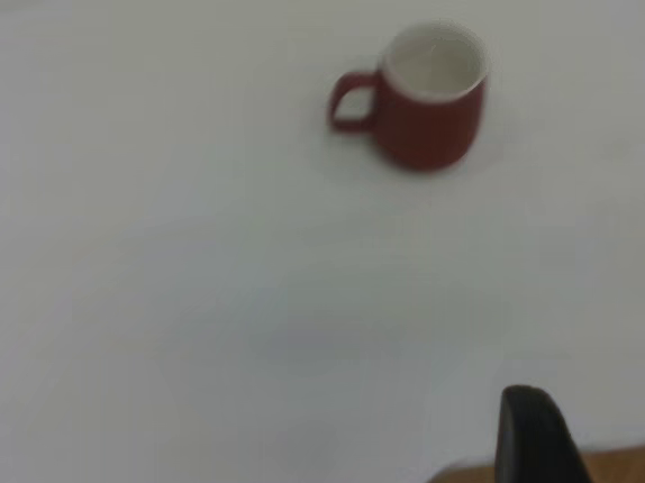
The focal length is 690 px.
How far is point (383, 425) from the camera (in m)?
0.471
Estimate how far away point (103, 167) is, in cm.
55.1
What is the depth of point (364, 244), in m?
0.535
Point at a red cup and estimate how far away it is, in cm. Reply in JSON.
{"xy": [421, 100], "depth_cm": 49.5}
